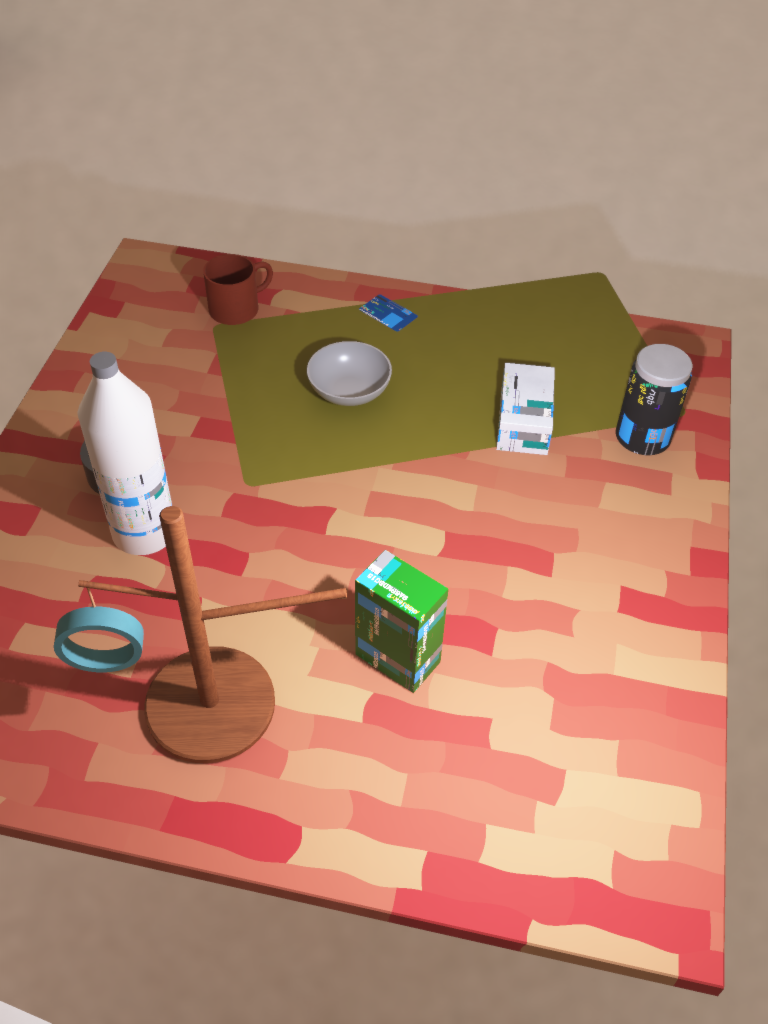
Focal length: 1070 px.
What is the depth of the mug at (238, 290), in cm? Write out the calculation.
Actual size ~ 11.2 cm
Edge pixels: (238, 255), (238, 323)
Apparent size = 323 - 255 = 68 px
Distance from the camera = focal length * actual size / apparent size = 1070 * 11.2 / 68 = 176.2 cm
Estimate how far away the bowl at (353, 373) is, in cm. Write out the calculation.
Actual size ~ 12.8 cm
Edge pixels: (307, 373), (390, 373)
Apparent size = 390 - 307 = 83 px
Distance from the camera = focal length * actual size / apparent size = 1070 * 12.8 / 83 = 165.0 cm
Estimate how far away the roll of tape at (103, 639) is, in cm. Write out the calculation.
Actual size ~ 9.0 cm
Edge pixels: (55, 639), (142, 639)
Apparent size = 142 - 55 = 87 px
Distance from the camera = focal length * actual size / apparent size = 1070 * 9.0 / 87 = 110.7 cm
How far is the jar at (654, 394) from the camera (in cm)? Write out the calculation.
Actual size ~ 16.5 cm
Edge pixels: (636, 453), (670, 345)
Apparent size = sqrt((670 - 636)**2 + (453 - 345)**2) = 113 px
Distance from the camera = focal length * actual size / apparent size = 1070 * 16.5 / 113 = 156.2 cm
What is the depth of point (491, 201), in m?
3.54
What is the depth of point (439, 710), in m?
1.31
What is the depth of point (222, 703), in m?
1.29
